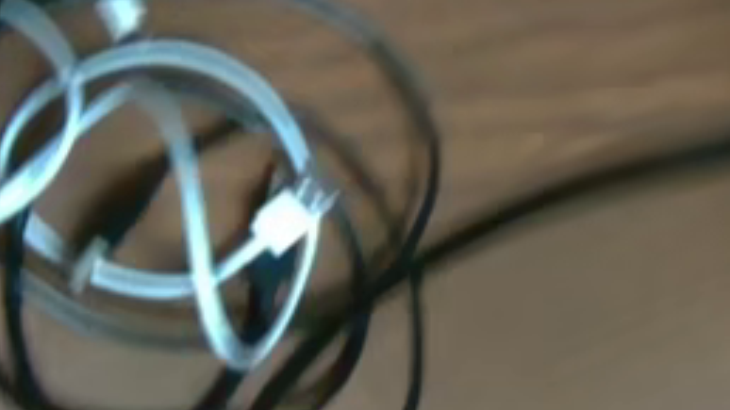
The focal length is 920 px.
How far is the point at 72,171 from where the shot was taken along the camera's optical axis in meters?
0.30

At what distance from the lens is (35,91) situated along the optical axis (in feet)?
0.97

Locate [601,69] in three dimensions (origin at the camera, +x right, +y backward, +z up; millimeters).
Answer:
(104, -394, 60)

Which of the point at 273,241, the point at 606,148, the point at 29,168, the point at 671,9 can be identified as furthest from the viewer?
the point at 671,9

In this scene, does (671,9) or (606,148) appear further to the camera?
(671,9)

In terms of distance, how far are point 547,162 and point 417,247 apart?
72 millimetres

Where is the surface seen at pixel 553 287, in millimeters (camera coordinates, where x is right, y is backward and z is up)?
(77, -368, -33)

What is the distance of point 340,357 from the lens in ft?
1.06

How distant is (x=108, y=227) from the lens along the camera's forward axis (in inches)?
11.79

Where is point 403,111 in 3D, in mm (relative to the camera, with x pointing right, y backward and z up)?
(16, -349, 35)

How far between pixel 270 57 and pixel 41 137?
0.08 meters

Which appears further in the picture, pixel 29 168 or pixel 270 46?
pixel 270 46

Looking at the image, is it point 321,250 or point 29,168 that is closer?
point 29,168

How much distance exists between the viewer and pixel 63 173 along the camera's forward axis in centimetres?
29.7

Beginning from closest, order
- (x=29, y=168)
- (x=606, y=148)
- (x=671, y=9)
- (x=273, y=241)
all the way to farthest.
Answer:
(x=29, y=168) < (x=273, y=241) < (x=606, y=148) < (x=671, y=9)

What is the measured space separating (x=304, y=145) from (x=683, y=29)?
202 mm

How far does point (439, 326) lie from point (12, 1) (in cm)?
17.3

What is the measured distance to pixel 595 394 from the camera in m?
0.37

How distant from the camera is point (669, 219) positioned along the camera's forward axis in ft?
1.31

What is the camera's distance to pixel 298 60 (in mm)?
334

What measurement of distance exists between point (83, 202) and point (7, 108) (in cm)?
3.4

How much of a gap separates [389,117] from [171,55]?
7.9cm

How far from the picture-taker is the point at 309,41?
1.104 ft
